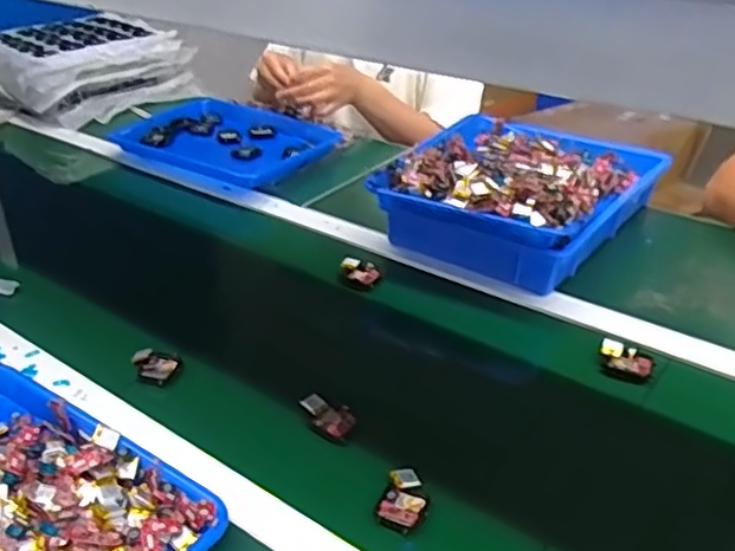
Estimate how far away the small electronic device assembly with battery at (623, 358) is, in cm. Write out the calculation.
Edge pixels: (598, 351), (654, 373)
Actual size: about 6.0 cm
Apparent size = sqrt((654 - 598)^2 + (373 - 351)^2) = 60 px
Focal length: about 710 px
Depth = focal length * actual size / apparent size = 710 * 6.0 / 60 = 71.0 cm
